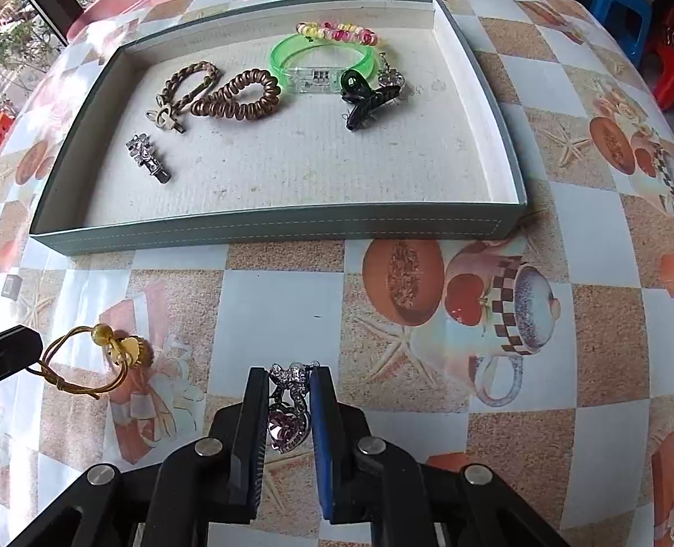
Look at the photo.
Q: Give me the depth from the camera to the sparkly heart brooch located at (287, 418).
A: Looks like 0.12m.
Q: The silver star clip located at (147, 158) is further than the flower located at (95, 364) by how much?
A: That's about 0.04m.
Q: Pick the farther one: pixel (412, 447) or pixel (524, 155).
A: Pixel (524, 155), it's more distant.
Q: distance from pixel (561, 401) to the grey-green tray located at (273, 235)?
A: They're about 0.17m apart.
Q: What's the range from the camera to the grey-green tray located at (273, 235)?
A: It's about 0.18m away.
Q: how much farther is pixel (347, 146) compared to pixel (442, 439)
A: Roughly 0.05m.
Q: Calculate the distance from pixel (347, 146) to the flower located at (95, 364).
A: It comes to 0.20m.
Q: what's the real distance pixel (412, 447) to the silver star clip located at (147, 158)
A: About 0.23m, straight-line.
